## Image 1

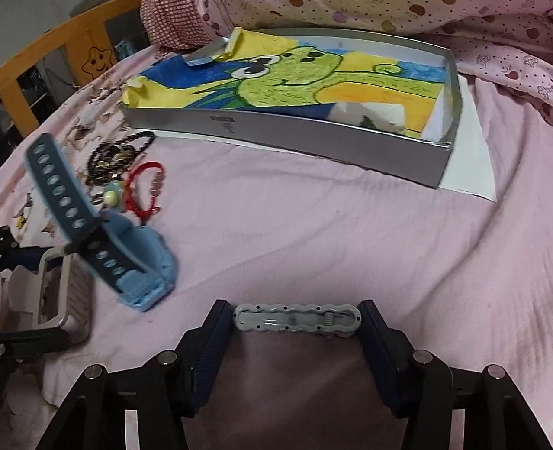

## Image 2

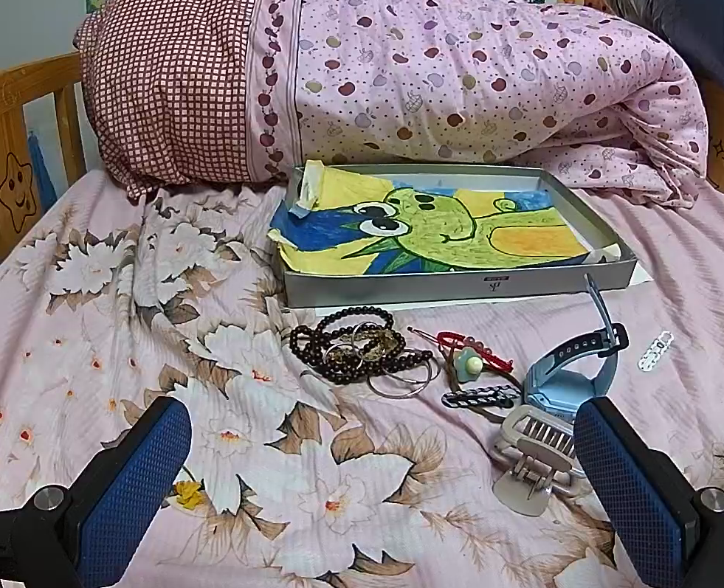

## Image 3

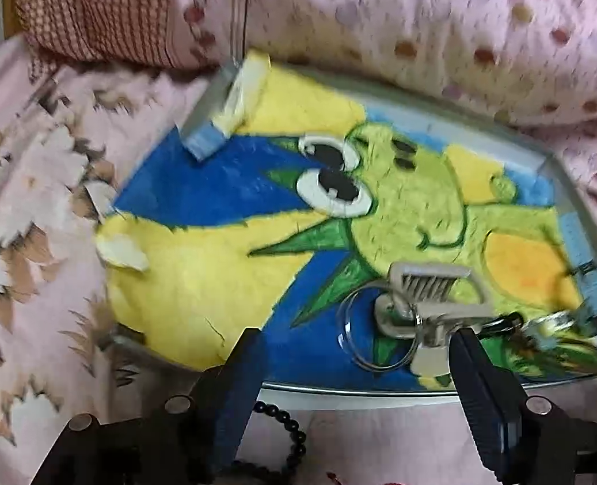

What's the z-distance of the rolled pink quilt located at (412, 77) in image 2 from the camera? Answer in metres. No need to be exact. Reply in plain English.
Somewhere near 0.49 metres.
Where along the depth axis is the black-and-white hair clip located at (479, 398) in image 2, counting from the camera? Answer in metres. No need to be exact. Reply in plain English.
I'd say 0.29 metres.
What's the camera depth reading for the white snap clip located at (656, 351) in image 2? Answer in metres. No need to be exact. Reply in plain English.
I'd say 0.32 metres.
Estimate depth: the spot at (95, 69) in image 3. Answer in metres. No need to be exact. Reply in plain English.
Roughly 0.29 metres from the viewpoint.
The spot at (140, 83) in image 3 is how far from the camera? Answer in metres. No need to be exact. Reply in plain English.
Around 0.29 metres.
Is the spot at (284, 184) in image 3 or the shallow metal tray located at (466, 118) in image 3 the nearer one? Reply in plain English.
The spot at (284, 184) in image 3, it seems.
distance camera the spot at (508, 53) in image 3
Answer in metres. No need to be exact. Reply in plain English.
The depth is 0.21 metres.
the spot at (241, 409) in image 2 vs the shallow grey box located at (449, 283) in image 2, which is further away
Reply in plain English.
The shallow grey box located at (449, 283) in image 2, it's more distant.
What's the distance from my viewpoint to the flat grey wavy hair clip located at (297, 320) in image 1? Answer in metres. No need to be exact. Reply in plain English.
Maybe 0.11 metres.
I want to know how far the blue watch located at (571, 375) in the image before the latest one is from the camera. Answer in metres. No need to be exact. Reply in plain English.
It's 0.29 metres away.
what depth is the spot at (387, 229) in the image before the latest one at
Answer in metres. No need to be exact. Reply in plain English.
Maybe 0.49 metres.
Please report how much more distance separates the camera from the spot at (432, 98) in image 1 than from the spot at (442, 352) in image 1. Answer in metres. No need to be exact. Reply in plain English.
Something like 0.13 metres.
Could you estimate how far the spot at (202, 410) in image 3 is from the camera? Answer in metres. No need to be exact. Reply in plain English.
Maybe 0.08 metres.
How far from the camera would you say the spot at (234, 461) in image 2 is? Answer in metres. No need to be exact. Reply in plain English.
Looks like 0.25 metres.
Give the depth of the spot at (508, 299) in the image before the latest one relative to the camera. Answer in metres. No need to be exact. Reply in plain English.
Roughly 0.39 metres.
